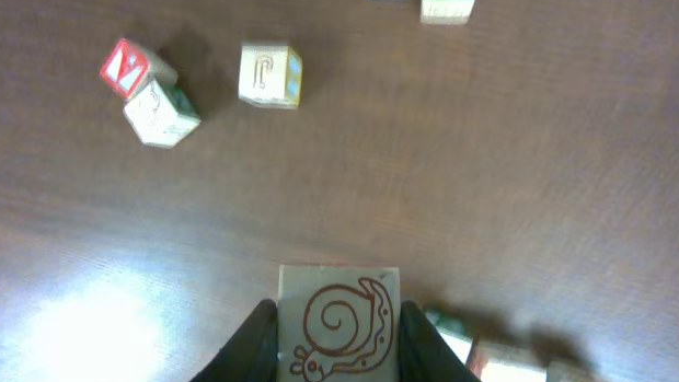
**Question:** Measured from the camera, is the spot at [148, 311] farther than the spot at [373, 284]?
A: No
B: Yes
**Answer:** B

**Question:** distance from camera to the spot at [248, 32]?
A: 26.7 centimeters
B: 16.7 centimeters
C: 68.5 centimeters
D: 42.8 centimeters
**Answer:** A

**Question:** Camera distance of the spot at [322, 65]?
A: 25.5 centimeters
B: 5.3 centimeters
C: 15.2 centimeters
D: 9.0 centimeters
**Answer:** A

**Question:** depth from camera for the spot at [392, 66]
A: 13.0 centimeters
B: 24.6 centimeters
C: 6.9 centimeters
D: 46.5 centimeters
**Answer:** B

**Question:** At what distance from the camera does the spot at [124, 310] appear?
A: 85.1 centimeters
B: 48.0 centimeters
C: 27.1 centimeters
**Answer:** C

